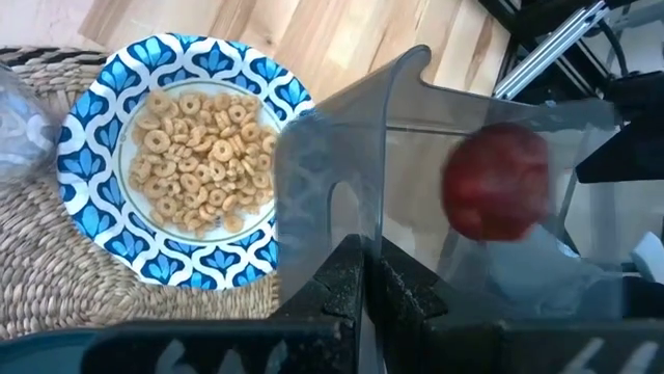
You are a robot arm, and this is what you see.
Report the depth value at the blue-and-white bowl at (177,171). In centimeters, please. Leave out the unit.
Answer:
25.7
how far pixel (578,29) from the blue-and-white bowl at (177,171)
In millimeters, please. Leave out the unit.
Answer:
467
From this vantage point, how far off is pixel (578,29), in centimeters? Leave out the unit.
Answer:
39.5
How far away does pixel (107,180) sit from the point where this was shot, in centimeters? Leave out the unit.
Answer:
22.4
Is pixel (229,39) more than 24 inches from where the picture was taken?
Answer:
Nope
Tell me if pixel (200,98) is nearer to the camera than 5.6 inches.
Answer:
Nope
